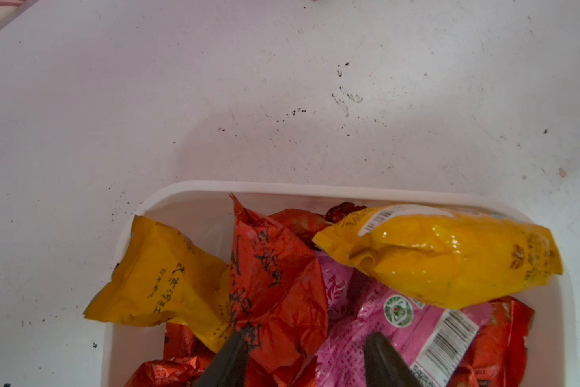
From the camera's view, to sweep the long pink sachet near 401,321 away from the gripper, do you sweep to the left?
No
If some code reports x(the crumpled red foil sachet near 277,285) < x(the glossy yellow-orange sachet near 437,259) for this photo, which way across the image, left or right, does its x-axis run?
Right
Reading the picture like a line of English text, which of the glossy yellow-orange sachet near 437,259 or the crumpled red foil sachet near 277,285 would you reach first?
The crumpled red foil sachet
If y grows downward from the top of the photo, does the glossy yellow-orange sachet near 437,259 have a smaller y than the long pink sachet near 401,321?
Yes
